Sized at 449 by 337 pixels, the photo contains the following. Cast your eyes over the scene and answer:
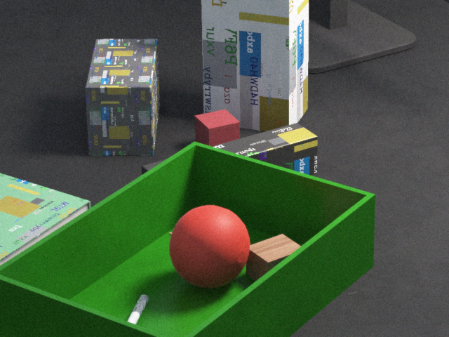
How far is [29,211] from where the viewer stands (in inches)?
65.46

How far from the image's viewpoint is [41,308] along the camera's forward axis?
142.6 centimetres

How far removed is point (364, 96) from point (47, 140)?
35.9 cm

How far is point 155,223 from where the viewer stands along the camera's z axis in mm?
1637

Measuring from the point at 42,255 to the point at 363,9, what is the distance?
77.0cm

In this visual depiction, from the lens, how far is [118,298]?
1.55 meters

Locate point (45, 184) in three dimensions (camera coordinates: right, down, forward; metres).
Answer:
(-0.180, 0.016, 1.757)

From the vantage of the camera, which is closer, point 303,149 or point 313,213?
point 313,213

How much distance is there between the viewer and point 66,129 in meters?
1.87

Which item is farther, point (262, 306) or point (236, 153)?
point (236, 153)

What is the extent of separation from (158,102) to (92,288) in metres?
0.38

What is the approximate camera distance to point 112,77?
5.894 feet

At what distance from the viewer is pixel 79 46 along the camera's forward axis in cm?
207.4

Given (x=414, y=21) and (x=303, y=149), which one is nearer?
(x=303, y=149)

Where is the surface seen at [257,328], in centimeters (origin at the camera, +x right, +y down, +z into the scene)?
(2.8, 13.3, 144.4)

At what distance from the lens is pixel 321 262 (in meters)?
1.51

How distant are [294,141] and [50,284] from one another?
0.34 meters
